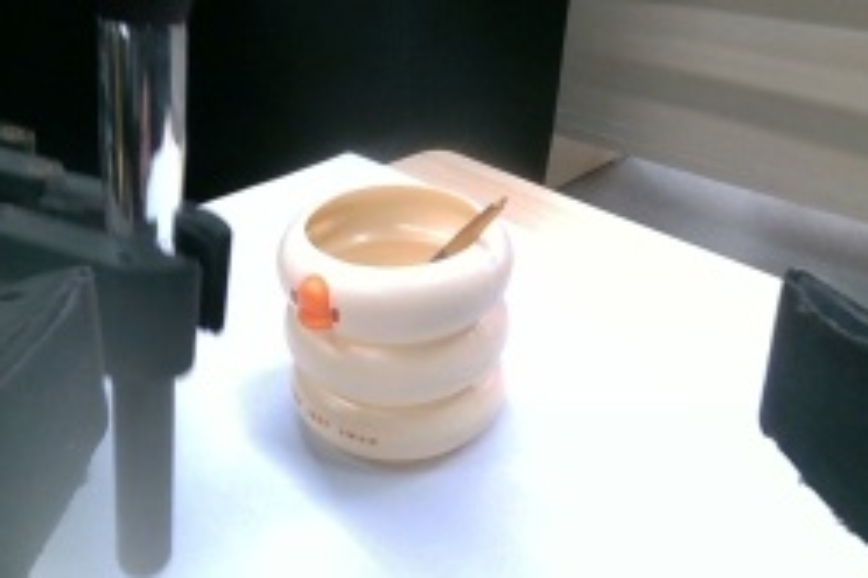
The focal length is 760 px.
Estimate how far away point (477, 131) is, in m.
1.366
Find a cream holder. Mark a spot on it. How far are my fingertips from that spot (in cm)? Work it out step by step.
Where the fingertips would meet: at (426, 296), depth ≈ 11.2 cm
Cream holder: at (397, 320), depth ≈ 29.4 cm
Forward = object depth - fingertip depth = 29.4 - 11.2 = 18.2 cm
Right of the fingertips ≈ 0.3 cm
Down from the fingertips ≈ 2.0 cm
Total distance = sqrt(forward^2 + right^2 + down^2) = sqrt(18.2^2 + 0.3^2 + 2.0^2) = 18.3 cm
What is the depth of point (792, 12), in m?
1.331
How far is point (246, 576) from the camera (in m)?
0.291
